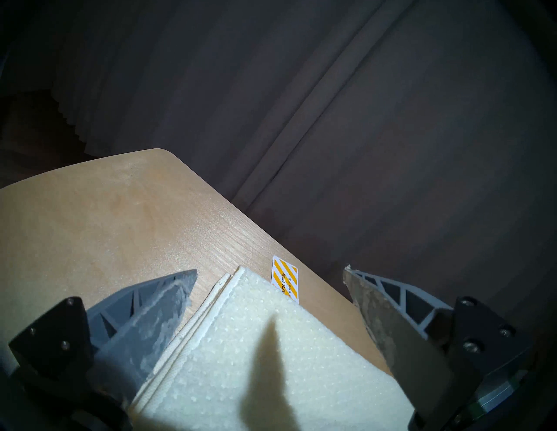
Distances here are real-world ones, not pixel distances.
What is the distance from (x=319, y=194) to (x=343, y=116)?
0.932ft

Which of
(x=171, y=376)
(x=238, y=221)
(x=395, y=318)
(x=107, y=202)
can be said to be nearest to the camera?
(x=395, y=318)

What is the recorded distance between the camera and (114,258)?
0.483 ft

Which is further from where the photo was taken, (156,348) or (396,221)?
(396,221)

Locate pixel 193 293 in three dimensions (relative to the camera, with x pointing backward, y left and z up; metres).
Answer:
(-0.169, 0.067, -0.066)

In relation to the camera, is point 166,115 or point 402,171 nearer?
point 402,171

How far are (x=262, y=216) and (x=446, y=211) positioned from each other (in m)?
0.697

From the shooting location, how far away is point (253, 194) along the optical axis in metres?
0.872

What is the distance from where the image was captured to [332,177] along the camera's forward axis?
76.4 centimetres

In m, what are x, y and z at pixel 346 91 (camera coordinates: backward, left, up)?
(-0.651, -0.234, 0.401)

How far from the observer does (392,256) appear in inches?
31.43

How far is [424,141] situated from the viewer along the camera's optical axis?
630mm

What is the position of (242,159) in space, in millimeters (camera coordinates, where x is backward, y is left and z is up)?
(-829, 125, 218)

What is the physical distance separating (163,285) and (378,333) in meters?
0.092

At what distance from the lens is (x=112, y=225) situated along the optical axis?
6.44 inches

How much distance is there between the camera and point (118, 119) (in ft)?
3.022

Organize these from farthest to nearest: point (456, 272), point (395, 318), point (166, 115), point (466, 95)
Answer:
point (166, 115)
point (456, 272)
point (466, 95)
point (395, 318)

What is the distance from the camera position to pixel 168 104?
0.826 meters

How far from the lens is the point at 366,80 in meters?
0.621

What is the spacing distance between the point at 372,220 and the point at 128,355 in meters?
0.830

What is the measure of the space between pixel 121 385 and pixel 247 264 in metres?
0.182

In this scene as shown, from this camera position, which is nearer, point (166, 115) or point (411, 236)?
point (411, 236)

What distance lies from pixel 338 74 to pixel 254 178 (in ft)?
1.536
